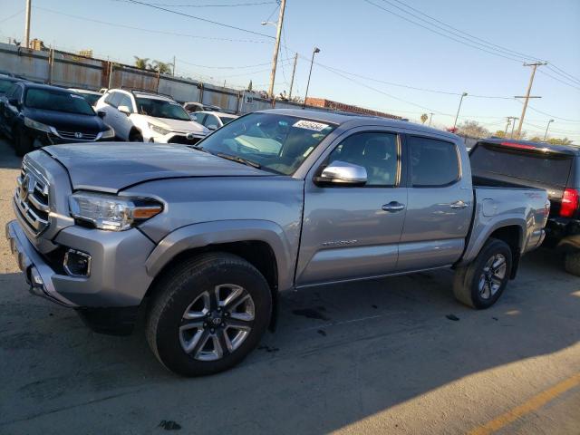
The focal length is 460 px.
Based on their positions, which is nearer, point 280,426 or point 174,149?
point 280,426

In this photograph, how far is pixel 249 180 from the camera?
319 cm

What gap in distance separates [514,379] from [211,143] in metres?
3.33

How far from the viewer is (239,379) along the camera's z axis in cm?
323

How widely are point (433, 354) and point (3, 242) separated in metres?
4.46

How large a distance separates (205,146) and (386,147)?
166cm

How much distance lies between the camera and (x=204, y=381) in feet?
10.3

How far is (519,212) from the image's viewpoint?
533cm

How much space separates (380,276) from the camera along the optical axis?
4211 mm

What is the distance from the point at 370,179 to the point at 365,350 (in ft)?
4.73

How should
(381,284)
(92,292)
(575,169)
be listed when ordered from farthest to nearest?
1. (575,169)
2. (381,284)
3. (92,292)

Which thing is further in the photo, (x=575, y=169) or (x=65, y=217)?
(x=575, y=169)

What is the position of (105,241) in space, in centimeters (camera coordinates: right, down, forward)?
(-104, 14, 261)

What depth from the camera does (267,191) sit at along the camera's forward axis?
3.20 meters

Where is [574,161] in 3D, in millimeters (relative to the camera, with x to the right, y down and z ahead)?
(4214, -827, 6883)

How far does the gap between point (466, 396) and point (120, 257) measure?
265cm

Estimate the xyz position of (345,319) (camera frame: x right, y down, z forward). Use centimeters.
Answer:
(54, 98, 448)

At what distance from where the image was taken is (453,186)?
456 cm

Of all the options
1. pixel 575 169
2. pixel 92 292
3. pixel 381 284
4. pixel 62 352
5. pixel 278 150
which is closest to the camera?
pixel 92 292

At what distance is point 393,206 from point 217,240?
169 cm

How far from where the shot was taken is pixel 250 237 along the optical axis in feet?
10.1

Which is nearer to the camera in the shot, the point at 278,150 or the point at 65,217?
the point at 65,217

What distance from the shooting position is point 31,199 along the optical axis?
3135 mm
